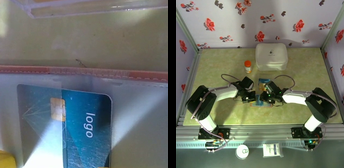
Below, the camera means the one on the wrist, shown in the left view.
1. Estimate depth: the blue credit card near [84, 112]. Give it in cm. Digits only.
9.3
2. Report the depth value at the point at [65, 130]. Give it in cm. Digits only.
9.9
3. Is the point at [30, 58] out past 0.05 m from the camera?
yep
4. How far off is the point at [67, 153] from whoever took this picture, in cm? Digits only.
10.1
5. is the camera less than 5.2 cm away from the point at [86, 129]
nope
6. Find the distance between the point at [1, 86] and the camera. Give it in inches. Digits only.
4.7
